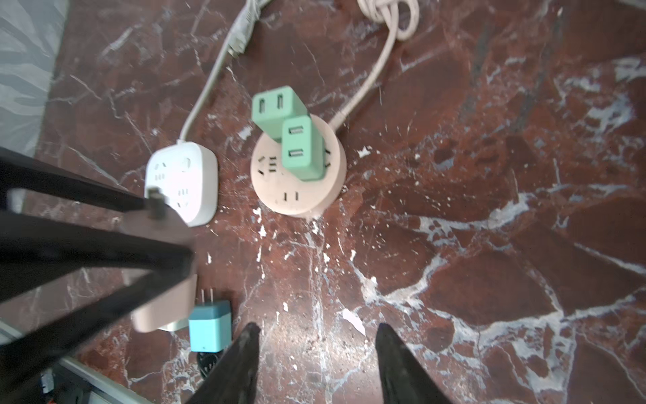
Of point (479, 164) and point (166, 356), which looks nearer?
point (479, 164)

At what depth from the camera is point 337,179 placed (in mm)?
221

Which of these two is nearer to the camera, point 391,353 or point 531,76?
point 391,353

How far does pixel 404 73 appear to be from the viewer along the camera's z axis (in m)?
0.236

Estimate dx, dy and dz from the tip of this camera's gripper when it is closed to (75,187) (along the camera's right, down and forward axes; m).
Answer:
(-0.111, -0.058, 0.013)

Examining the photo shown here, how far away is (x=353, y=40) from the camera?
26.1cm

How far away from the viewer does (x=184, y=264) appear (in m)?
0.101

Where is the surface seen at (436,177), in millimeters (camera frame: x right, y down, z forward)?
(114, -22, 213)

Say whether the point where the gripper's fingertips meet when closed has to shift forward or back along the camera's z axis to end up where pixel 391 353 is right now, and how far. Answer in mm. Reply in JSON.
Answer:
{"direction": "back", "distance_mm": 19}

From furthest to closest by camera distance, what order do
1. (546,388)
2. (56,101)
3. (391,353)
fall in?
(56,101) > (546,388) > (391,353)

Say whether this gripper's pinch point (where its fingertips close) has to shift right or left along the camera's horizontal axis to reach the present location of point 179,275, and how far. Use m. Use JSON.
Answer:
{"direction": "left", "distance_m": 0.058}

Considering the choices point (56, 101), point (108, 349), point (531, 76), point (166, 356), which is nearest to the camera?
point (531, 76)

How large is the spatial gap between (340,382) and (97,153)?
0.518 meters

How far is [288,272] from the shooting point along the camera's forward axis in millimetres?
251

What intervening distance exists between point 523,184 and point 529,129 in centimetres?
4.5

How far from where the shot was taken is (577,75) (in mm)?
187

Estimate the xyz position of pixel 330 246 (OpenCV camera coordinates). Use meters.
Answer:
(0.016, 0.042, 0.239)

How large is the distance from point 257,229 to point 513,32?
312mm

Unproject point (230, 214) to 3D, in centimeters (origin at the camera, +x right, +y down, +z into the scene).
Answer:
(-10.6, 1.4, 28.8)

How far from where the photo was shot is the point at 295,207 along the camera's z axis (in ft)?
0.742

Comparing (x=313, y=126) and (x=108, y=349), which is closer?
(x=313, y=126)

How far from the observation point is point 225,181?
29.8 cm

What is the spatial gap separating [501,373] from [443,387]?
0.147ft

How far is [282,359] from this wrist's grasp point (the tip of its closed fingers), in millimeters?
182

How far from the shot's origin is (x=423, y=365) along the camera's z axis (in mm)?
197

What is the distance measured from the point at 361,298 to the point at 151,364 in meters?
0.296

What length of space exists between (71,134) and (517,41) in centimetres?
70.2
